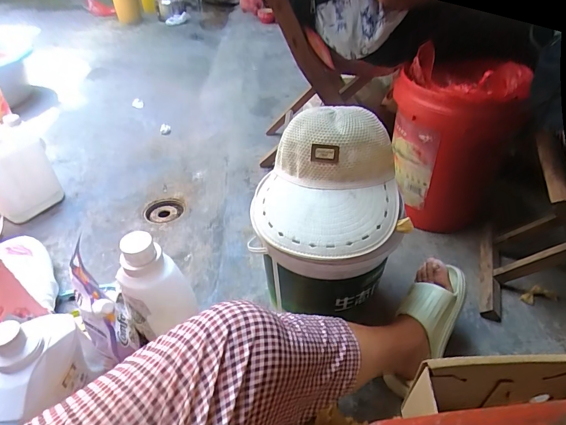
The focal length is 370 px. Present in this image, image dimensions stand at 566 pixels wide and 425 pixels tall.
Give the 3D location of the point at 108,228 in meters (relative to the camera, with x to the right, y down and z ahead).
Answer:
(-0.497, 0.045, 1.044)

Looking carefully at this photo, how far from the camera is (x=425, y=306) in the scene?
63.0 centimetres

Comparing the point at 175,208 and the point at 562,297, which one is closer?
the point at 562,297

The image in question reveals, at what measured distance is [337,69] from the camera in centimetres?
100.4

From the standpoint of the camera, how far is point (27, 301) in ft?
2.03

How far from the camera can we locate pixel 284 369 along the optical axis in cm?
37.8

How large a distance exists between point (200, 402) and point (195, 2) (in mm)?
2584

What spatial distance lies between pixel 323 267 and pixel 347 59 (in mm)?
625

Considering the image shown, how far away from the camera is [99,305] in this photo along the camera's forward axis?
18.84 inches

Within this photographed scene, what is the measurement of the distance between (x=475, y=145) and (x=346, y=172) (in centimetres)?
40.1

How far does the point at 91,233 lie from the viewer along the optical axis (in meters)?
1.04

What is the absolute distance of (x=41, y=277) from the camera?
854 mm

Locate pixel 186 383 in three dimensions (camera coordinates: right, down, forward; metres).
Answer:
(-0.087, 0.153, 0.328)

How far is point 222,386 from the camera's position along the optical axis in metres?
0.34

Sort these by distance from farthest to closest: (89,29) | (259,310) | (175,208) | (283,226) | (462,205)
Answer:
(89,29) → (175,208) → (462,205) → (283,226) → (259,310)

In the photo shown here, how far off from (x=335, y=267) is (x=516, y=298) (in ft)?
1.62

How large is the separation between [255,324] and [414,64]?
0.73 m

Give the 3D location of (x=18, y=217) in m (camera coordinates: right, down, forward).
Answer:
(-0.769, 0.016, 1.062)

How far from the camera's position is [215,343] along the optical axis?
0.35 meters

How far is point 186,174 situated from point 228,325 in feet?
3.18

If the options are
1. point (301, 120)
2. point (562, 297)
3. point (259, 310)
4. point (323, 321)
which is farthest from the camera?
point (562, 297)

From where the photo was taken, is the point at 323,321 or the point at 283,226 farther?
the point at 283,226

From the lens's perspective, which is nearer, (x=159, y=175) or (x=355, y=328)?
(x=355, y=328)
